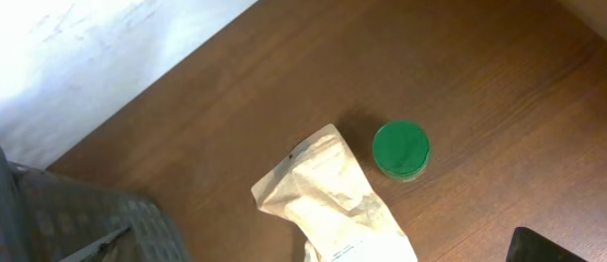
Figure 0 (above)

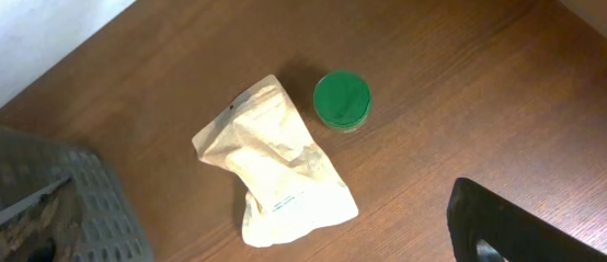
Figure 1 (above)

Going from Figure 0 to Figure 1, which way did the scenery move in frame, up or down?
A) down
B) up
B
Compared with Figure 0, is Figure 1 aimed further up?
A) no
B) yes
A
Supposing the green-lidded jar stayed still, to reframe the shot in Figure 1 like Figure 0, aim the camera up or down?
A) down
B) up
B
